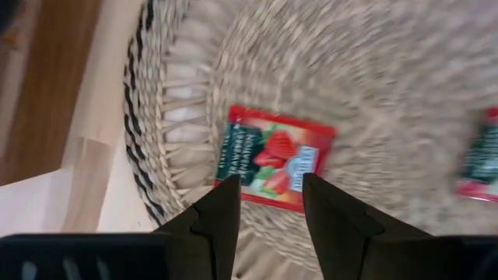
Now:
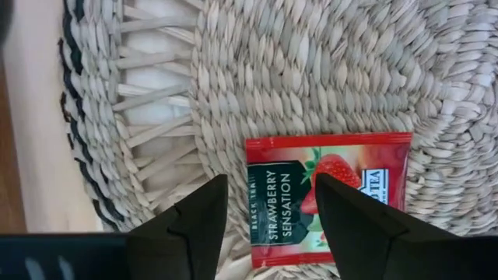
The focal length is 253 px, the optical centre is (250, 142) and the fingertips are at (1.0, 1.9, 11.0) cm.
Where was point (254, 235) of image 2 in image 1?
[219, 172]
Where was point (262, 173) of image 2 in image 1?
[235, 130]
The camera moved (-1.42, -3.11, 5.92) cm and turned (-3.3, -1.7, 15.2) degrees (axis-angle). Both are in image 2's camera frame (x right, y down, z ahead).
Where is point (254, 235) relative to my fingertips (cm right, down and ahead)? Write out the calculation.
Match in image 1: (219, 172)
Lens distortion: small
With the camera's turn undone = (219, 172) rotated by (3.3, 1.7, -15.2) degrees = (234, 163)
Disparity in y = 163 - 235 = -72 px
Pixels from centre = 163 - 142 = 21 px
Depth = (focal length * move down - pixels from centre * move ahead) / disparity = (253 * (-3.11) - 21 * 5.92) / (-72) = (-786.83 - 124.32) / (-72) = -911.15 / (-72) = 12.7 cm
Right of the camera = (x - centre x) * depth / focal length = (254 - 250) * 12.7 / 253 = 0.2 cm
Down from the camera = (y - centre y) * depth / focal length = (235 - 142) * 12.7 / 253 = 4.7 cm
Offset = (right, down, depth) - fingertips = (0.2, 4.7, 12.7) - (1.0, 1.9, 11.0) = (-0.8, 2.8, 1.7) cm
Between the fingers? no
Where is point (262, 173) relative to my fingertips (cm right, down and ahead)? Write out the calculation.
Match in image 1: (235, 130)
Lens distortion: small
With the camera's turn undone = (235, 130) rotated by (3.3, 1.7, -15.2) degrees = (238, 119)
Disparity in y = 119 - 173 = -54 px
Pixels from centre = 119 - 142 = -23 px
Depth = (focal length * move down - pixels from centre * move ahead) / disparity = (253 * (-3.11) - (-23) * 5.92) / (-54) = (-786.83 - (-136.16)) / (-54) = -650.67 / (-54) = 12.0 cm
Right of the camera = (x - centre x) * depth / focal length = (262 - 250) * 12.0 / 253 = 0.6 cm
Down from the camera = (y - centre y) * depth / focal length = (173 - 142) * 12.0 / 253 = 1.5 cm
Offset = (right, down, depth) - fingertips = (0.6, 1.5, 12.0) - (1.0, 1.9, 11.0) = (-0.4, -0.4, 1.0) cm
Between the fingers? maybe
